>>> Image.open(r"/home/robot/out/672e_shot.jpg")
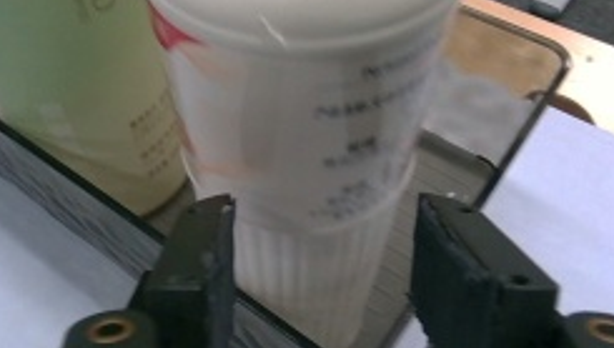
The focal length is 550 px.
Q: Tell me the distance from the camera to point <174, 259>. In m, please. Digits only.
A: 0.079
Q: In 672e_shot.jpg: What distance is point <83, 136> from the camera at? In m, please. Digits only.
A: 0.194
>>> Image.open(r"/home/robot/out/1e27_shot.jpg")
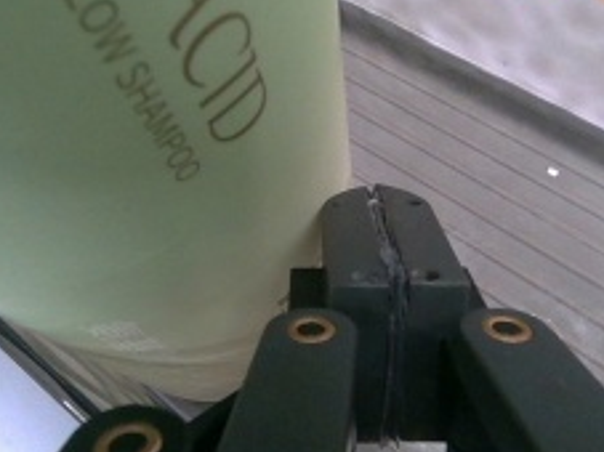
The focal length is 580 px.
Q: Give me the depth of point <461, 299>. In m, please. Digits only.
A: 0.080
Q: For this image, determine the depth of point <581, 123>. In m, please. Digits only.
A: 0.186
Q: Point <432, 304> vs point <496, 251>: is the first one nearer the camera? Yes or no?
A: Yes.
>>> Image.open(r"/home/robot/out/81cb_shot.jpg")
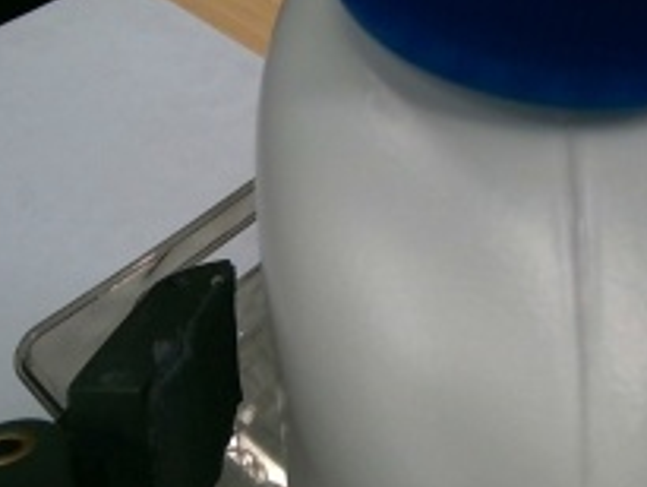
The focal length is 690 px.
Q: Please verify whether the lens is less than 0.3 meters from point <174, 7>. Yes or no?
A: No.
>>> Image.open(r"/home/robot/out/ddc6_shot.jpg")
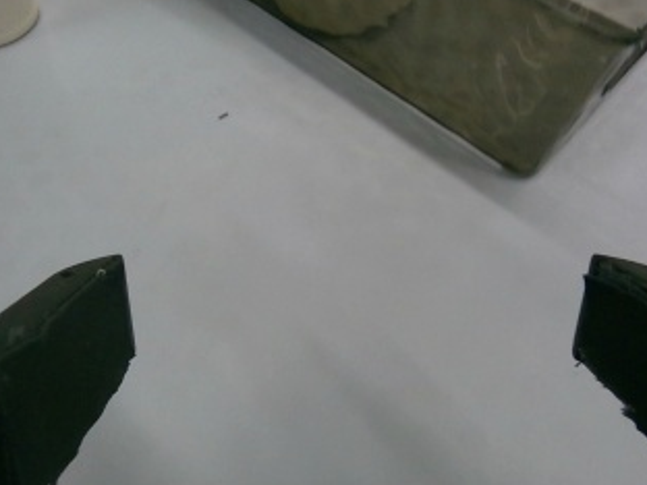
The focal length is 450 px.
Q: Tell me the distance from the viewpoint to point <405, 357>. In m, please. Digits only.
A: 0.174
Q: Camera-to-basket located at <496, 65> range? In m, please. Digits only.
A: 0.184
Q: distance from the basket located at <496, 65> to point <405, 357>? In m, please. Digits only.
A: 0.123
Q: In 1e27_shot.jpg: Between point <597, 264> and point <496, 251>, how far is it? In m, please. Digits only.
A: 0.029
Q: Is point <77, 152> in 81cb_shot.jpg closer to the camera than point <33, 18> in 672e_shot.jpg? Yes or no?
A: No.
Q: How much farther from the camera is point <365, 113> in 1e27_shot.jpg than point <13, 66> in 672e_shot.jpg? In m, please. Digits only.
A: 0.029
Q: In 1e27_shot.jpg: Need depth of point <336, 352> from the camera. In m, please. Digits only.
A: 0.067
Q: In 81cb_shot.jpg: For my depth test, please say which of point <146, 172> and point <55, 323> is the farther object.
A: point <146, 172>
